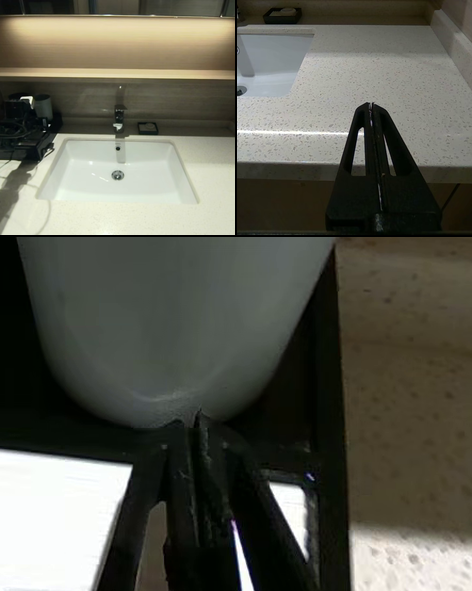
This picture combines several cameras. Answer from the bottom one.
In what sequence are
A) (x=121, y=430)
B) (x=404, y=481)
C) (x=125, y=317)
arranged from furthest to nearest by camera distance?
(x=404, y=481), (x=121, y=430), (x=125, y=317)

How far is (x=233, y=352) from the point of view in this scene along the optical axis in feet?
0.453

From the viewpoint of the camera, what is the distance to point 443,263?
0.254 metres

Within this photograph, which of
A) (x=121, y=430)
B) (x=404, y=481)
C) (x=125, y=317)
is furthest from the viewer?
(x=404, y=481)

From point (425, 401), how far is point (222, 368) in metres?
0.139

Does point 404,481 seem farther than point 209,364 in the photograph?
Yes

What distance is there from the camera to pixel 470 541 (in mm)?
235

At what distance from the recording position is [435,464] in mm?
248

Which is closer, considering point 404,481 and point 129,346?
point 129,346

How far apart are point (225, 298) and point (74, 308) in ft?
0.095

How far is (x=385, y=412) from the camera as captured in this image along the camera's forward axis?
25.6 cm

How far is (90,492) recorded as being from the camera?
14.5 cm

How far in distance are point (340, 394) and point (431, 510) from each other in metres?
0.083

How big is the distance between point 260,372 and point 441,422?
125 millimetres

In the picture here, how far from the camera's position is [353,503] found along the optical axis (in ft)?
0.774

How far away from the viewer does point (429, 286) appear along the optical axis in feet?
0.845

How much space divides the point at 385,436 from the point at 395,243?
6.5 centimetres

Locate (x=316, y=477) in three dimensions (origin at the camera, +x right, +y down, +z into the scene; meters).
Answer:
(0.017, 0.015, 0.160)

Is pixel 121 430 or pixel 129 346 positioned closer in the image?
pixel 129 346

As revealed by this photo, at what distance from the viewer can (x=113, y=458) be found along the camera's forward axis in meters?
0.150

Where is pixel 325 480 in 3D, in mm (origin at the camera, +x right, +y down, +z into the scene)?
(20, 15, 161)

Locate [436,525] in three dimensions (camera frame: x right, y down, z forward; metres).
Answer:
(0.065, 0.037, 0.236)

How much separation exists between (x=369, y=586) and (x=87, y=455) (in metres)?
0.112
